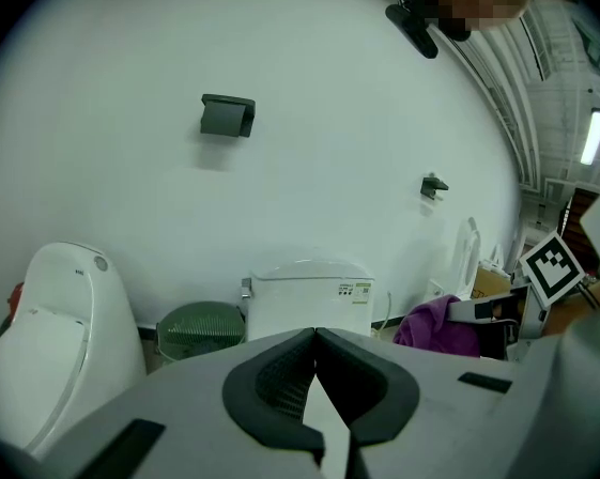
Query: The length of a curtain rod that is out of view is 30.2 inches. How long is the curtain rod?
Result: 30.2 inches
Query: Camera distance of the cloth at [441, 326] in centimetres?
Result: ~15.8 cm
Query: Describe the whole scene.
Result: A black gripper on a pale base points toward a white wall with two dark fixtures mounted on it. Along the wall are a white toilet on the left, a green basket-like container and a white toilet tank in the middle. On the right are a purple cloth, some boxes and a black-and-white square marker.
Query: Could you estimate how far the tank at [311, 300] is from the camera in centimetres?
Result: ~42.4 cm
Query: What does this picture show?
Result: It shows a gripper's view of a bathroom-like area with white toilets, a green container and dark fixtures on a white wall.
